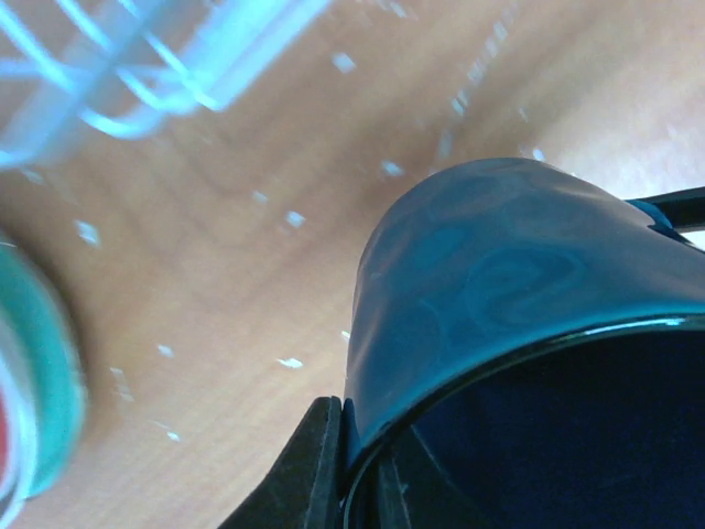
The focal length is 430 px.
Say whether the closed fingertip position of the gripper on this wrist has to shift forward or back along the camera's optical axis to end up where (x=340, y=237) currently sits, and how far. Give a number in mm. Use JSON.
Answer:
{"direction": "forward", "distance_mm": 97}

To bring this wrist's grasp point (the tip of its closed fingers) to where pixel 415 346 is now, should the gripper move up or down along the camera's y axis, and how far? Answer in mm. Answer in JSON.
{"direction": "up", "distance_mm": 22}

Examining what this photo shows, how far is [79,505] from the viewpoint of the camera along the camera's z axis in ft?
0.906

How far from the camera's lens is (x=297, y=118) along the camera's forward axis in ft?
0.591

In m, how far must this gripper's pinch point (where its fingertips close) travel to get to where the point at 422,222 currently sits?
0.047

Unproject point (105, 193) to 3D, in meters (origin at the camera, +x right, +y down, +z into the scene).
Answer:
(-0.118, -0.035, 0.207)

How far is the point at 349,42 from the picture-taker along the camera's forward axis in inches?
6.61

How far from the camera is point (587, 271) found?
0.200 ft

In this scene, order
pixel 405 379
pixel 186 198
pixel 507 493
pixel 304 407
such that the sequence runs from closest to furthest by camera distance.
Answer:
pixel 405 379, pixel 507 493, pixel 186 198, pixel 304 407

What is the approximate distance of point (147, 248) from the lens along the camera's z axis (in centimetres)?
21.2

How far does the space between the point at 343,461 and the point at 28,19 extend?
0.231 m

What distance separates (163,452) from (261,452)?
0.062 meters

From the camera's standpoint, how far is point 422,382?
0.063 meters

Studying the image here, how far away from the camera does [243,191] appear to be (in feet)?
0.635

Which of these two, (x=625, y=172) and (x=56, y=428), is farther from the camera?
(x=56, y=428)

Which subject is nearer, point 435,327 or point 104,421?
point 435,327

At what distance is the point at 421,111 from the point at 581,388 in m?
0.114

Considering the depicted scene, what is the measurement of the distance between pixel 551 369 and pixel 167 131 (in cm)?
18.0

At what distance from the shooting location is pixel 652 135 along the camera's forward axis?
0.518ft

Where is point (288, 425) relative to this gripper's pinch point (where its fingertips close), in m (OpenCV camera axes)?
(-0.033, 0.050, 0.132)

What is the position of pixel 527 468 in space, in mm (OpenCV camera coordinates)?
(48, 54, 114)

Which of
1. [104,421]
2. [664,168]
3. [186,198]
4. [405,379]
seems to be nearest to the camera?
[405,379]

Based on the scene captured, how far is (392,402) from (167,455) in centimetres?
23.3

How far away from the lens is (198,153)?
0.632 ft

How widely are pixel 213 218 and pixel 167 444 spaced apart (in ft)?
0.458

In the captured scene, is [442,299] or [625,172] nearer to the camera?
[442,299]

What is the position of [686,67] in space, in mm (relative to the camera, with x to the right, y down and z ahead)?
(119, -70, 150)
